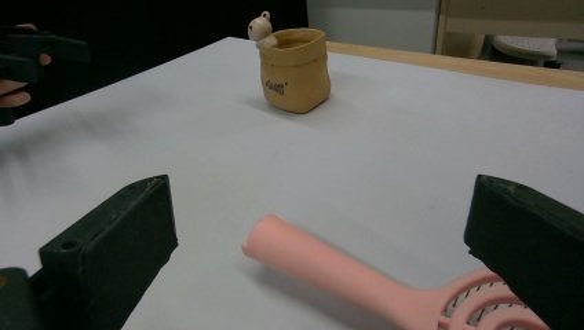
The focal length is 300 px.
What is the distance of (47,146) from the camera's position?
0.401 meters

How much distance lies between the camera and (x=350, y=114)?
331mm

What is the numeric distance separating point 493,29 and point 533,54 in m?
0.603

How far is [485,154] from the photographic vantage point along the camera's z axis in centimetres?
24.4

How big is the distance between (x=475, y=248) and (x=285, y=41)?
1.077 ft

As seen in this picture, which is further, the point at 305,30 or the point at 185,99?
the point at 185,99

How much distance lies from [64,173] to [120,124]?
0.106 m

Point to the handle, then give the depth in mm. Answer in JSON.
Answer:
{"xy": [324, 264], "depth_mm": 164}

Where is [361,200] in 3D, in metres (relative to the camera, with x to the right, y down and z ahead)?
(0.054, 0.026, 0.229)

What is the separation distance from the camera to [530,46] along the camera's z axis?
1486 millimetres

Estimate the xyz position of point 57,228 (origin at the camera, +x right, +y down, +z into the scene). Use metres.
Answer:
(-0.208, 0.056, 0.264)

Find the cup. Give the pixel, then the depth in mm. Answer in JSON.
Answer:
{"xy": [295, 68], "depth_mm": 315}

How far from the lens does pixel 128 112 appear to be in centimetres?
44.8

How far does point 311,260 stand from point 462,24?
4.405 feet

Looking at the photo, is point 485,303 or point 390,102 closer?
point 485,303

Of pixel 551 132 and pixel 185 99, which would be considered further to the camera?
pixel 185 99

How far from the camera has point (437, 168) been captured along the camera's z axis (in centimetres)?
24.1

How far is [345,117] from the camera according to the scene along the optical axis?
327 mm

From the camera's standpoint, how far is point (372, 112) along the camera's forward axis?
1.075 ft
